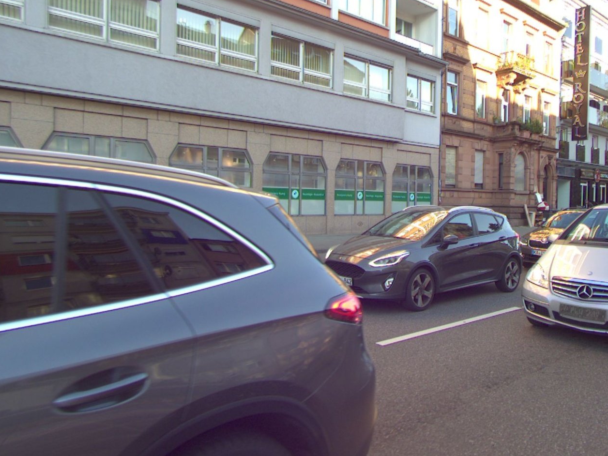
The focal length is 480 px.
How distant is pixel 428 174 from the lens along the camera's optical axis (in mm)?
23580

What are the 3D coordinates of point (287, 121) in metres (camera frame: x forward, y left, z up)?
(17.45, 0.56, 3.75)

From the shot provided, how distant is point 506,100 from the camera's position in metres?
27.3

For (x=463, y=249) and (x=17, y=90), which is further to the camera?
(x=17, y=90)

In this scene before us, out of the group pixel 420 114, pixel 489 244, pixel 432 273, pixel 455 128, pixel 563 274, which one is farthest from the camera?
pixel 455 128

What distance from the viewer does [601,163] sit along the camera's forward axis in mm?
35087

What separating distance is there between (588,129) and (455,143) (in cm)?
1220

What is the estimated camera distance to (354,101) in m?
19.3

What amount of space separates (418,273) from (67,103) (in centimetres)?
1126

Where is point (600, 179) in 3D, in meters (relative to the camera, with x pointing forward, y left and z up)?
(35.38, -23.15, 3.59)

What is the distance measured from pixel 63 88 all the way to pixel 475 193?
1998 centimetres

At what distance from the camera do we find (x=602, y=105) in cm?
3508

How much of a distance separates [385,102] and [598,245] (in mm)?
15876

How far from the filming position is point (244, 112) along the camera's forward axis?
16.4 m

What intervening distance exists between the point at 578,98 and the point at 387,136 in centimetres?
1762

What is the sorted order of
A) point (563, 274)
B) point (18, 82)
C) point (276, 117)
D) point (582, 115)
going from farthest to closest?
1. point (582, 115)
2. point (276, 117)
3. point (18, 82)
4. point (563, 274)

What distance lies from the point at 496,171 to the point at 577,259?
74.6 feet

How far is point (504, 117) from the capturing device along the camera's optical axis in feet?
84.7

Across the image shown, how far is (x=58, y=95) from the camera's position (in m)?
13.5

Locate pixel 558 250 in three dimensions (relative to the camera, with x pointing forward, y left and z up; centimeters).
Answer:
(568, -314, -27)

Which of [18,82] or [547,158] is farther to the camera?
[547,158]

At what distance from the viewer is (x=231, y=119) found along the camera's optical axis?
16.5 m
